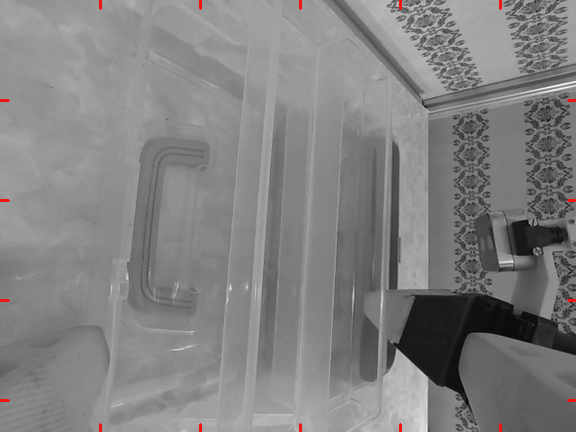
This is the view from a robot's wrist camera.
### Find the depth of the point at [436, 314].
About 21.8 cm.

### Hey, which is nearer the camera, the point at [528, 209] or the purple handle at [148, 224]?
The purple handle at [148, 224].

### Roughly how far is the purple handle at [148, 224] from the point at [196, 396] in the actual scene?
About 13.9 cm.

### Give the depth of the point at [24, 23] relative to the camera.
About 19.3 cm.

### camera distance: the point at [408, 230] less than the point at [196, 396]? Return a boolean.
False

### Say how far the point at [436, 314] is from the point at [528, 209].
About 59.9 cm.

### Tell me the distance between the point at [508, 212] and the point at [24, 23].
About 31.3 cm.

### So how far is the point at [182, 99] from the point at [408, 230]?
About 49.3 cm.

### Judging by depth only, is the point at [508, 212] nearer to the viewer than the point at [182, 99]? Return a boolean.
True

